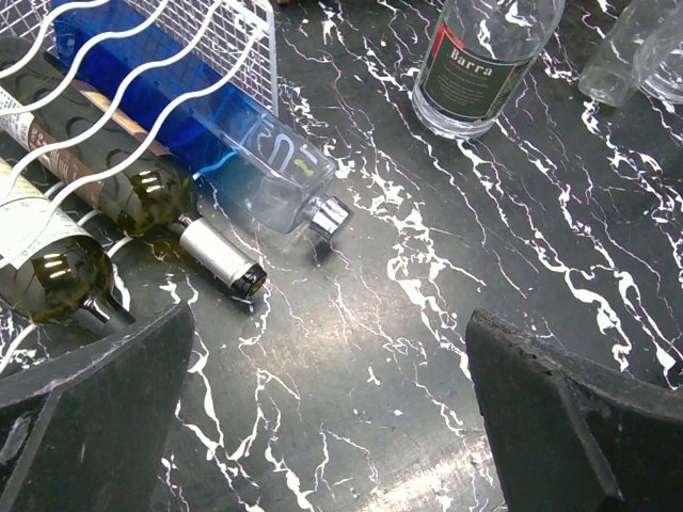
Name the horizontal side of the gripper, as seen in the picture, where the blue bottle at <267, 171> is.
Left.
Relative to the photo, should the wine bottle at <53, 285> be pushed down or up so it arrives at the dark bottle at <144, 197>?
Up.
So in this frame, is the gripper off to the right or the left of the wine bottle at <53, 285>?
Right.
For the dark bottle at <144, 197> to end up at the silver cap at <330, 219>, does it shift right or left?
Right.
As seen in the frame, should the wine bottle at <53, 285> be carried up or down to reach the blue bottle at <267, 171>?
Up.
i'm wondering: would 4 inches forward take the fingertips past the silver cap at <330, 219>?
Nope.
